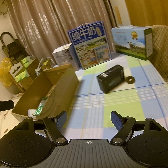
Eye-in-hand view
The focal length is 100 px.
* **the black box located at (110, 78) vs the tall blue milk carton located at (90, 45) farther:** tall blue milk carton
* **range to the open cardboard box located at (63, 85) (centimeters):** 41.2
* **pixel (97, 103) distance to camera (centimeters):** 40.4
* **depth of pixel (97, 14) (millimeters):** 1201
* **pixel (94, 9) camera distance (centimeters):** 115.3
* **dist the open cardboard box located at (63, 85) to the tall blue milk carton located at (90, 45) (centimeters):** 32.4
